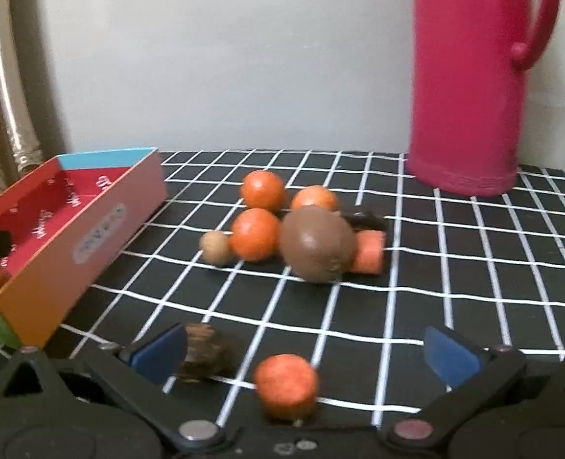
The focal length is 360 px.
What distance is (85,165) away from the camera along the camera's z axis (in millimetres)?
399

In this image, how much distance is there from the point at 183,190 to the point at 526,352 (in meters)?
0.370

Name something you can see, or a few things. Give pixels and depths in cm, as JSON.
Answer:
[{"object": "brown kiwi", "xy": [318, 242], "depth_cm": 23.6}, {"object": "orange chunk", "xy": [369, 252], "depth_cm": 24.3}, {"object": "black grid cloth", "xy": [536, 260], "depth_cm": 24.7}, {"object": "box", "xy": [85, 250], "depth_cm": 26.4}, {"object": "tall pink flask", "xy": [467, 54], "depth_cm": 27.6}, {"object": "small tan ball", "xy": [216, 247], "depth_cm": 27.2}]

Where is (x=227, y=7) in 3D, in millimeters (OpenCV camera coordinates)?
(-80, -308, 433)

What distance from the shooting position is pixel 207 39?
0.466 meters

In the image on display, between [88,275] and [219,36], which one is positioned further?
[219,36]

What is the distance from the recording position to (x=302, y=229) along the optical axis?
0.799ft

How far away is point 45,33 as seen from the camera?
52.0cm

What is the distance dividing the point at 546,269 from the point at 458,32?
22.5 centimetres

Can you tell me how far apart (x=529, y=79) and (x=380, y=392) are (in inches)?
16.63

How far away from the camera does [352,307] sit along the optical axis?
9.19 inches

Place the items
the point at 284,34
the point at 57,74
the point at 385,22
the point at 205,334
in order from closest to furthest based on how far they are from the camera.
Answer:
the point at 205,334
the point at 385,22
the point at 284,34
the point at 57,74

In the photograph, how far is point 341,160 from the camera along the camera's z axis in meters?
0.436

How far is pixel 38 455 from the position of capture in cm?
4.1

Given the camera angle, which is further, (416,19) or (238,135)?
(238,135)

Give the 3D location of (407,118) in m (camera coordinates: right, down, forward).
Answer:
(0.163, -0.149, 0.445)

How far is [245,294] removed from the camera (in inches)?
10.05

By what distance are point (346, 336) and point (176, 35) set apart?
48.3 centimetres
